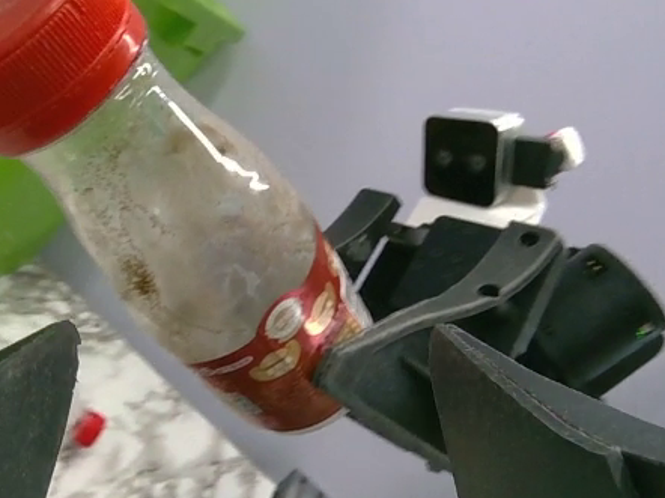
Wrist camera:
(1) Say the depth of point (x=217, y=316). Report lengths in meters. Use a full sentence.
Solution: Point (x=217, y=316) appears at a camera distance of 0.140m.
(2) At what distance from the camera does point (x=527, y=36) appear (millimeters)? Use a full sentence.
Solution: From the lens, point (x=527, y=36) is about 628mm away.
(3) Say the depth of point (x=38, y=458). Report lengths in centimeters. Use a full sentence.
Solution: The distance between the lens and point (x=38, y=458) is 11.9cm.
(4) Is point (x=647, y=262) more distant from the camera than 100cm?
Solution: Nope.
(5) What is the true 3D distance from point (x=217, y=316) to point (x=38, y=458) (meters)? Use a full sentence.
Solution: Taking depth into account, point (x=217, y=316) and point (x=38, y=458) are 0.050m apart.
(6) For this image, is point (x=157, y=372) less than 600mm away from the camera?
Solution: Nope.
